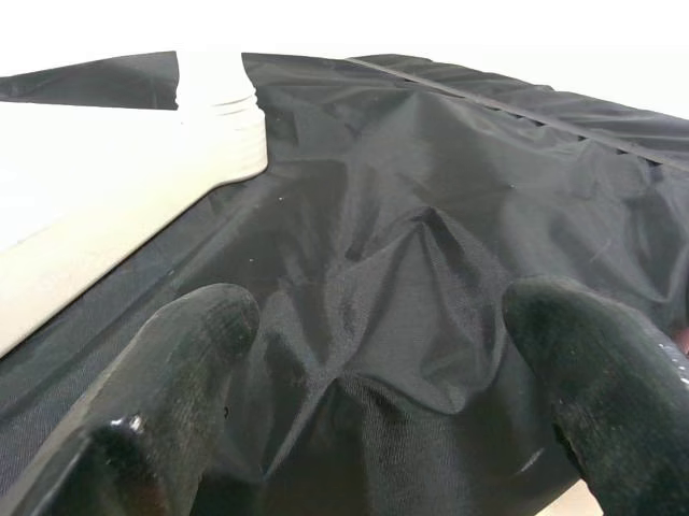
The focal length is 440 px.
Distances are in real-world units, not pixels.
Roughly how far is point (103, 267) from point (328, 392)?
117 millimetres

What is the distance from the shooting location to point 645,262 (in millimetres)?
163

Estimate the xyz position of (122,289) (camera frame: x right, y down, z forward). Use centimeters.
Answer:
(-8.7, 1.5, 17.0)

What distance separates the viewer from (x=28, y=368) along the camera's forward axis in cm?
13.7

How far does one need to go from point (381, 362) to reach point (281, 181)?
139 mm

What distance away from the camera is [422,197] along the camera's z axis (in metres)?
0.20

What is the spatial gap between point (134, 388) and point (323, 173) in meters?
0.19

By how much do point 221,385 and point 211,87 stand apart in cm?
18.8

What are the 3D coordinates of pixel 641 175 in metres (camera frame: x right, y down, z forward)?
(0.145, -0.037, 0.210)

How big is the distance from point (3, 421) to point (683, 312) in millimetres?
210

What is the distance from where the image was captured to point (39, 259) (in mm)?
156

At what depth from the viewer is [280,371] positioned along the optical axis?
0.12 metres

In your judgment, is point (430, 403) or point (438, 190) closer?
point (430, 403)

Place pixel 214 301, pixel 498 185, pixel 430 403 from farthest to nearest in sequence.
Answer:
pixel 498 185 > pixel 430 403 > pixel 214 301

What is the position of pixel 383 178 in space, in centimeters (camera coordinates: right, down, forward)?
(2.0, -3.7, 21.7)

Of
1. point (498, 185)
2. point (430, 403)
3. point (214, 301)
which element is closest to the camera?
point (214, 301)

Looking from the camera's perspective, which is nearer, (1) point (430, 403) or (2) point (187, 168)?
(1) point (430, 403)

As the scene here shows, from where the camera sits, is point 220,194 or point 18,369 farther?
point 220,194

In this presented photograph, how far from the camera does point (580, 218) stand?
17.7cm

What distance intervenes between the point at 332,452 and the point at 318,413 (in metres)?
0.01

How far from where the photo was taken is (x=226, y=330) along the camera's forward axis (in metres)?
0.08

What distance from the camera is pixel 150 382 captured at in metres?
0.06

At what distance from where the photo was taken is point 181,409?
65 mm
